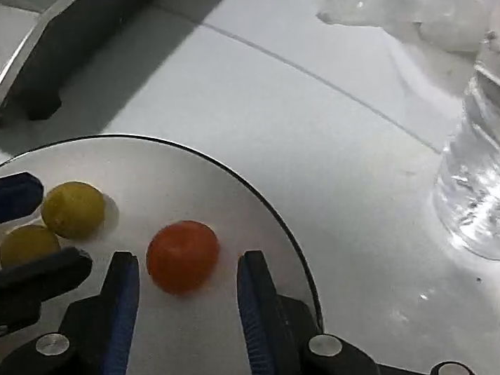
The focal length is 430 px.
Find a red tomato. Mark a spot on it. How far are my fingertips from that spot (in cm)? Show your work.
Where the fingertips would meet: at (189, 268), depth ≈ 12.9 cm
Red tomato: at (183, 253), depth ≈ 15.4 cm
Ahead = object depth - fingertip depth = 15.4 - 12.9 = 2.5 cm
Right of the fingertips ≈ -0.2 cm
Down from the fingertips ≈ 0.1 cm
Total distance = √(ahead² + right² + down²) = √(2.5² + (-0.2)² + 0.1²) = 2.5 cm
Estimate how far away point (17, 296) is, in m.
0.115
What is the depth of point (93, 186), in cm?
18.3
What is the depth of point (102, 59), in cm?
27.3
